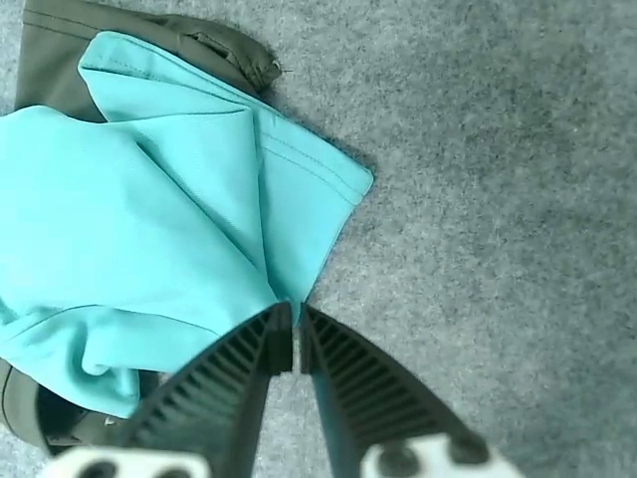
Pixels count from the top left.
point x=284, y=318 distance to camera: 12.8 centimeters
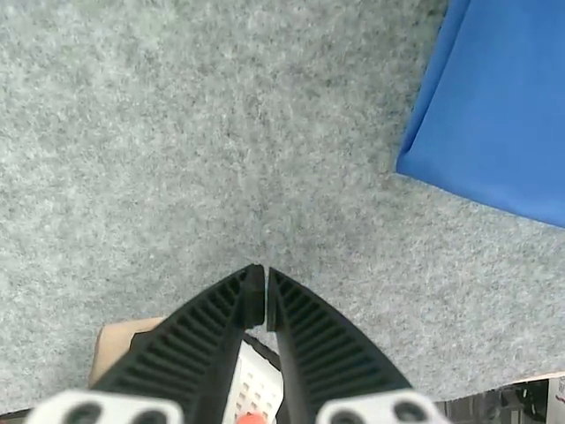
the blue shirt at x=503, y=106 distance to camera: 16.6 centimeters
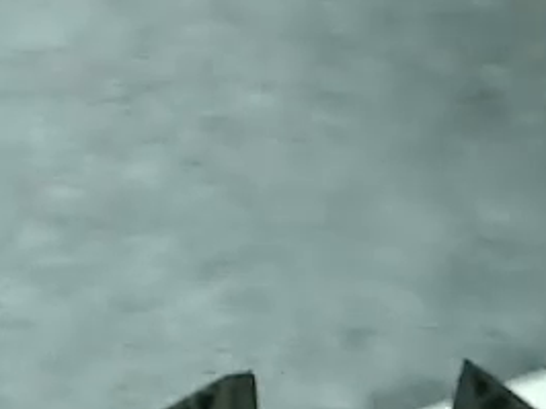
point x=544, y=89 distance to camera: 20.3 centimeters
